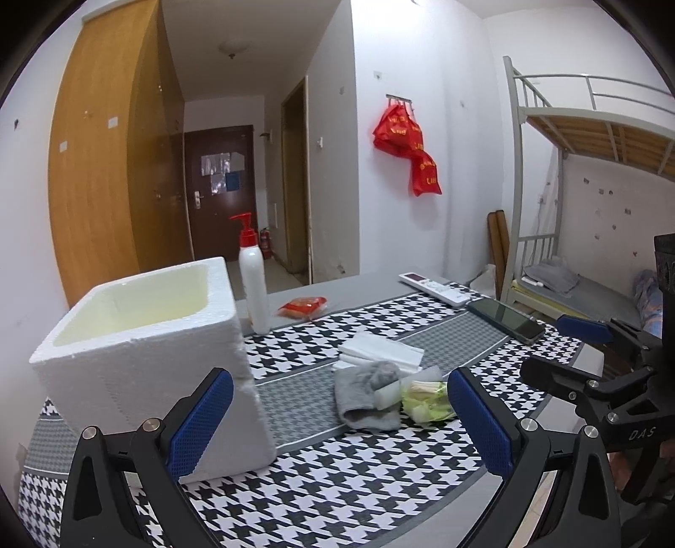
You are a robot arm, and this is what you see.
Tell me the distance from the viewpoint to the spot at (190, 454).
2.5 in.

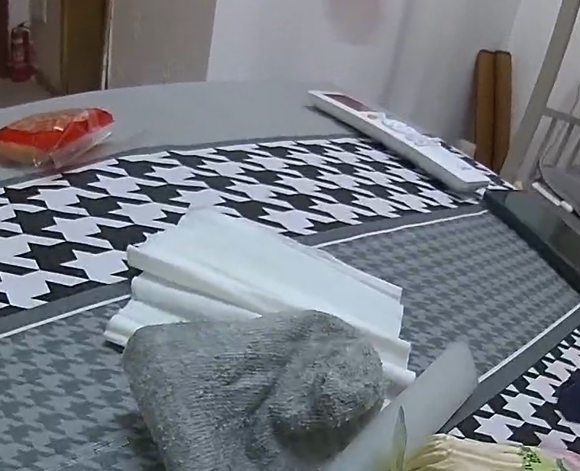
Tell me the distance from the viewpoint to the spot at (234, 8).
48.4 in.

